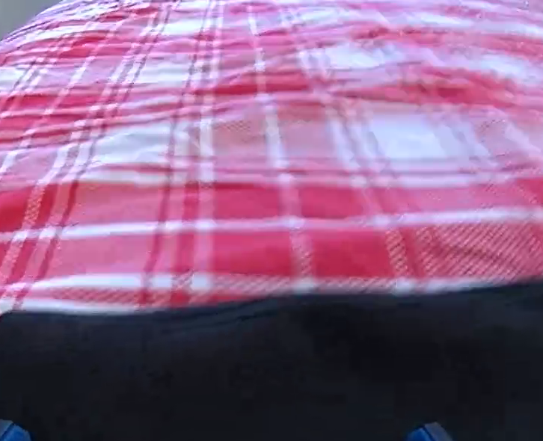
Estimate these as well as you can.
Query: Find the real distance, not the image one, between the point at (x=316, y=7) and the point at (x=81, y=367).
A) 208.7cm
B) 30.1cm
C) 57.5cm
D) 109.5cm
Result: C
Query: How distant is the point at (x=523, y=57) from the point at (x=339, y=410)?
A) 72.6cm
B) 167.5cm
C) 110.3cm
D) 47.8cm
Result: D
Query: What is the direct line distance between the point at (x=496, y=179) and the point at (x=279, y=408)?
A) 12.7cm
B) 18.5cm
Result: B
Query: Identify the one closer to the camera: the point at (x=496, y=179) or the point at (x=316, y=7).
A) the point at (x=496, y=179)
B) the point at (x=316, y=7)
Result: A
